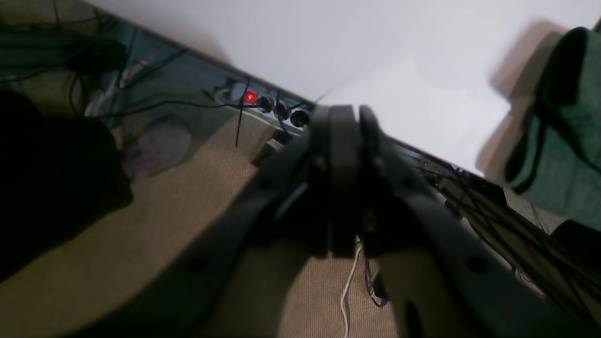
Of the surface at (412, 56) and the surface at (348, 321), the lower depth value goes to the surface at (412, 56).
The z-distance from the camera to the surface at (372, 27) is 0.145 m.
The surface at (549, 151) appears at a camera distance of 0.150 m.
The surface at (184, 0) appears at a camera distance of 0.145 m.
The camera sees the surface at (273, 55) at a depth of 0.149 m.
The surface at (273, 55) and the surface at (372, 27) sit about 0.043 m from each other.
